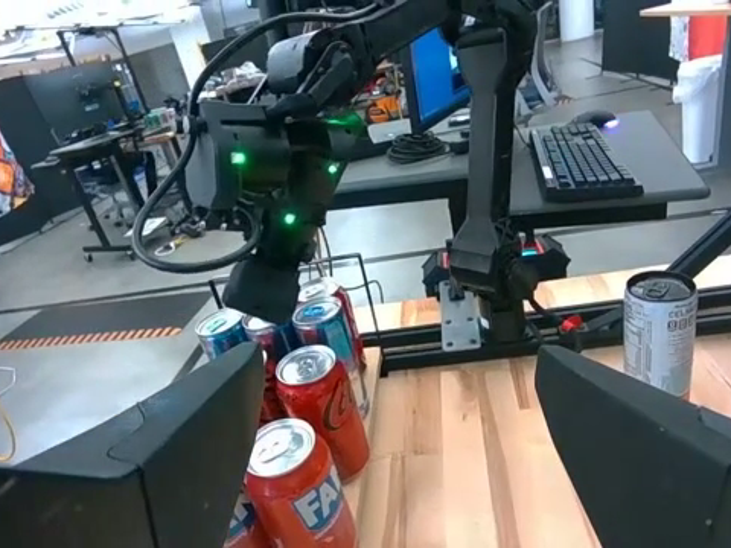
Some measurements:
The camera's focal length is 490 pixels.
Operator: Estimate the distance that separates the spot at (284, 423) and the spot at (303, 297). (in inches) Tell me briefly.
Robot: The spot at (284, 423) and the spot at (303, 297) sit about 8.0 in from each other.
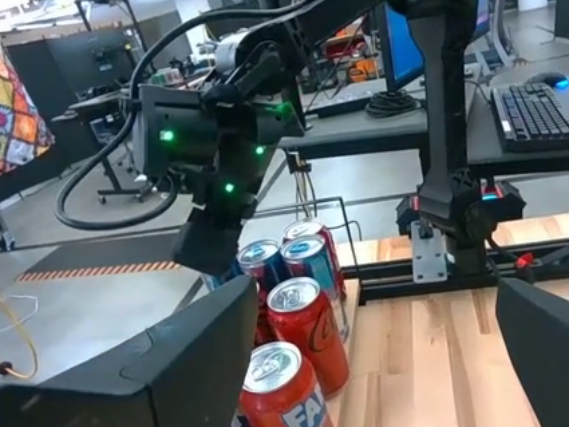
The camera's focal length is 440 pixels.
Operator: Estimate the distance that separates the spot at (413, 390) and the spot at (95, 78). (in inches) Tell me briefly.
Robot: The spot at (413, 390) and the spot at (95, 78) sit about 168.4 in from each other.
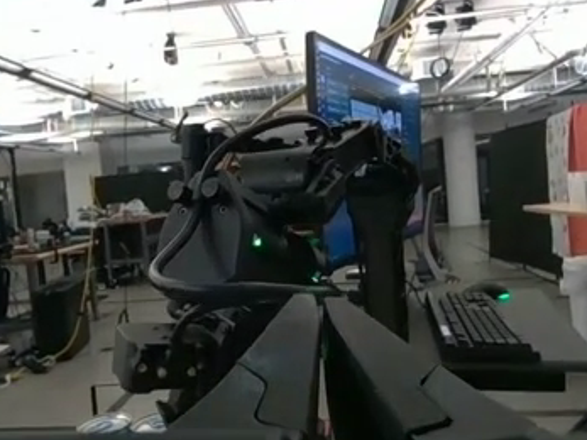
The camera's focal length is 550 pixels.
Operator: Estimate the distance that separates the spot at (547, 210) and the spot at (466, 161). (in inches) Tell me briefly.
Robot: The spot at (547, 210) and the spot at (466, 161) sit about 105.1 in from each other.
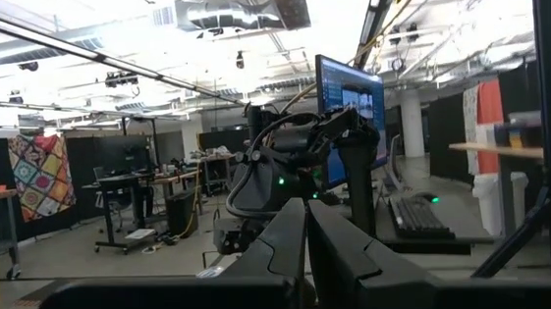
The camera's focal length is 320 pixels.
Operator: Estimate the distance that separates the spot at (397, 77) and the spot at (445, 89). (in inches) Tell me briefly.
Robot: The spot at (397, 77) and the spot at (445, 89) sit about 32.2 in from each other.
